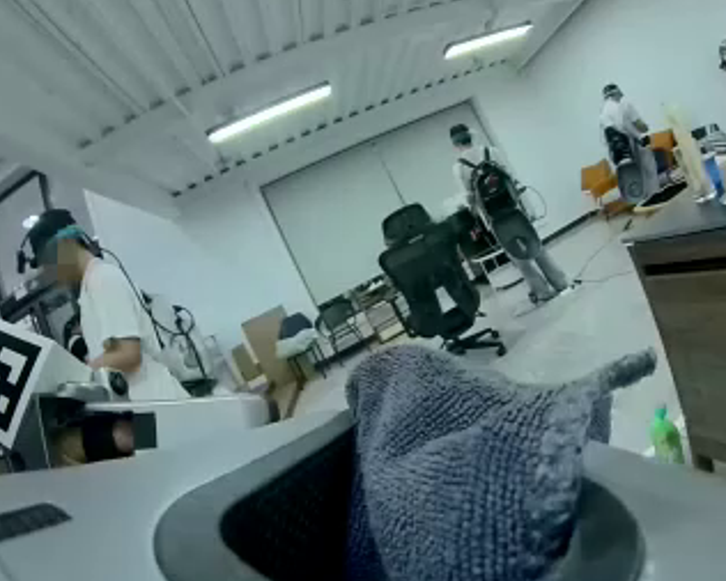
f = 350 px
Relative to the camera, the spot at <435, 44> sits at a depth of 11 feet.
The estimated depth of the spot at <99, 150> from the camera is 8 feet.
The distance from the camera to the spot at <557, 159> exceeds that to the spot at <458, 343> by 7 feet.
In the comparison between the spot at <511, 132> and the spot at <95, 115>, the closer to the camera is the spot at <95, 115>.
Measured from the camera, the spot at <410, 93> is 14 feet away.
